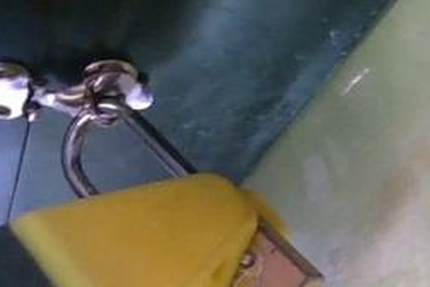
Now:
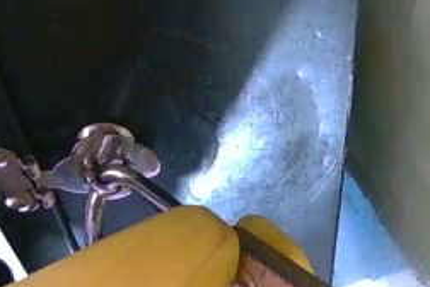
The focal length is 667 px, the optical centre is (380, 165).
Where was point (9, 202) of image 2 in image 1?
moved
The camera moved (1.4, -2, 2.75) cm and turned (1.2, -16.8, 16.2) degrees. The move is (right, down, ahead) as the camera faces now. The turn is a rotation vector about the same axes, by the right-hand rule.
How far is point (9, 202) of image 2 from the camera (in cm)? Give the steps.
In image 1: it moved, so can't triangulate
Estimated depth ~ 14.6 cm
